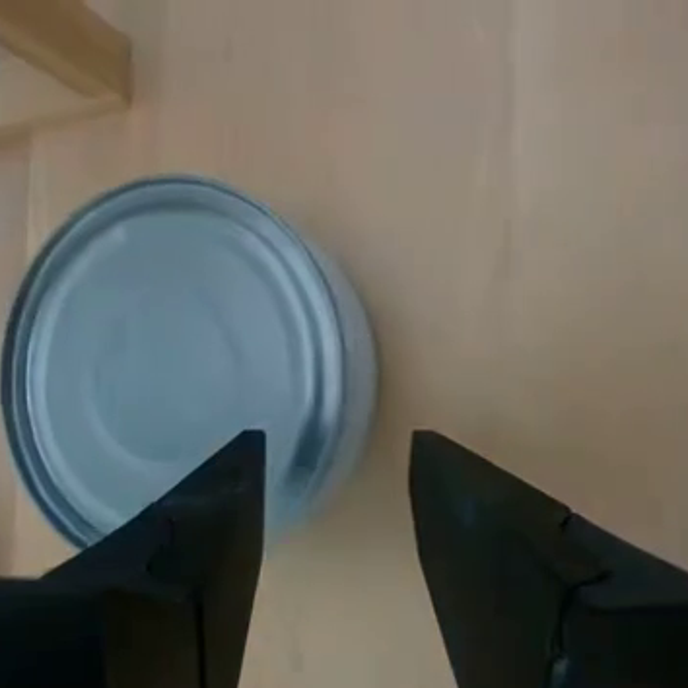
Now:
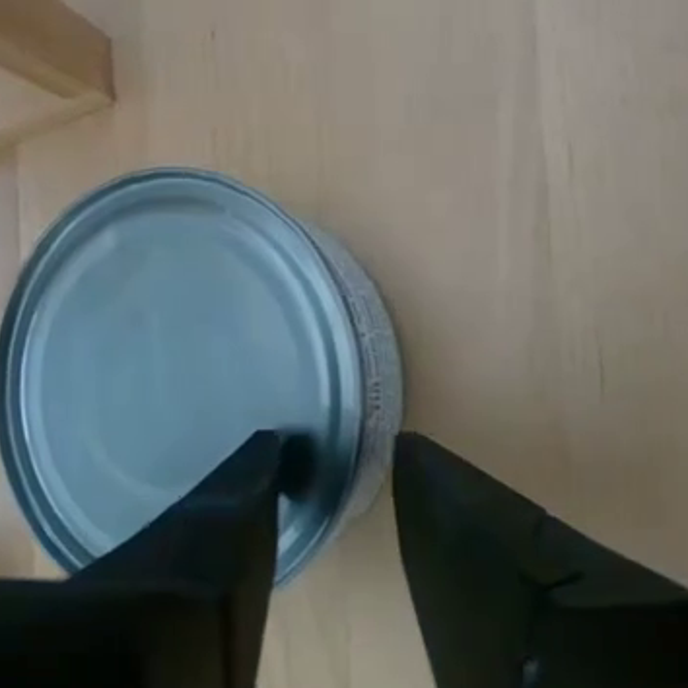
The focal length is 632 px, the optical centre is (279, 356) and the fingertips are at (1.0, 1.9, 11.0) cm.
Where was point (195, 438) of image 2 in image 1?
[187, 420]
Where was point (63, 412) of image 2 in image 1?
[66, 390]
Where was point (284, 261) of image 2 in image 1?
[282, 267]
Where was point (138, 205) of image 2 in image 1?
[151, 205]
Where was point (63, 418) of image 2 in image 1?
[66, 395]
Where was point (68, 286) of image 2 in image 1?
[79, 273]
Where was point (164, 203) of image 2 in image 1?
[174, 205]
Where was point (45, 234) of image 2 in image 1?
[62, 224]
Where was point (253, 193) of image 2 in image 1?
[260, 205]
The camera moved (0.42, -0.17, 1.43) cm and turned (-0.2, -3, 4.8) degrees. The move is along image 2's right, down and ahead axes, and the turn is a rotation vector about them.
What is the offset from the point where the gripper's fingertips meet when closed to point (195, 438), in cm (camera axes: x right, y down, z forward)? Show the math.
Match in image 1: (187, 420)
Lens distortion: small
Corrected for the turn = (187, 420) rotated by (0.2, 3, -4.8) degrees = (226, 423)
Parallax in x = 226 - 195 = 31 px
Pixels from centre = 226 - 279 = -53 px
Depth = (focal length * move right - pixels from centre * move ahead) / parallax = (632 * 0.42 - (-53) * 1.43) / 31 = (265.44 - (-75.79)) / 31 = 341.23 / 31 = 11.0 cm
Right of the camera = (x - centre x) * depth / focal length = (195 - 279) * 11.0 / 632 = -1.5 cm
Down from the camera = (y - centre y) * depth / focal length = (438 - 356) * 11.0 / 632 = 1.4 cm
From the fingertips = (right, down, depth) - fingertips = (-1.5, 1.4, 11.0) - (1.0, 1.9, 11.0) = (-2.5, -0.5, 0.0) cm
Is that point where the fingertips would close? maybe
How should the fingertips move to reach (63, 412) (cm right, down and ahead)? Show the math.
Match in image 1: (66, 390)
Lens distortion: small
Corrected for the turn = (66, 390) rotated by (0.2, 3, -4.8) degrees = (106, 403)
Parallax in x = 106 - 63 = 43 px
Pixels from centre = 106 - 279 = -173 px
Depth = (focal length * move right - pixels from centre * move ahead) / parallax = (632 * 0.42 - (-173) * 1.43) / 43 = (265.44 - (-247.39)) / 43 = 512.83 / 43 = 11.9 cm
Right of the camera = (x - centre x) * depth / focal length = (63 - 279) * 11.9 / 632 = -4.1 cm
Down from the camera = (y - centre y) * depth / focal length = (412 - 356) * 11.9 / 632 = 1.1 cm
From the fingertips = (right, down, depth) - fingertips = (-4.1, 1.1, 11.9) - (1.0, 1.9, 11.0) = (-5.1, -0.8, 0.9) cm
Is that point where the fingertips would close? no
